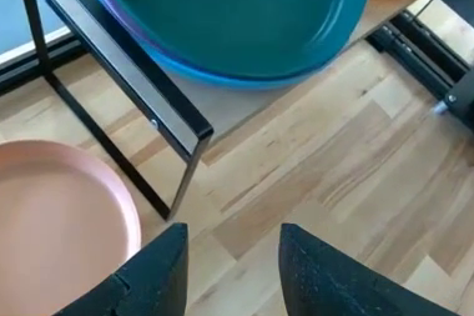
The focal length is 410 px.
Would a person carrying the round dark teal plate @ column 245, row 6 over to the orange-tan plate @ column 23, row 230 have to move it toward the right or the left side of the photo? Return JSON. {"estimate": "left"}
In image coordinates, must the orange-tan plate @ column 23, row 230 move up or down to reach the round dark teal plate @ column 245, row 6? Return JSON. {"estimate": "up"}
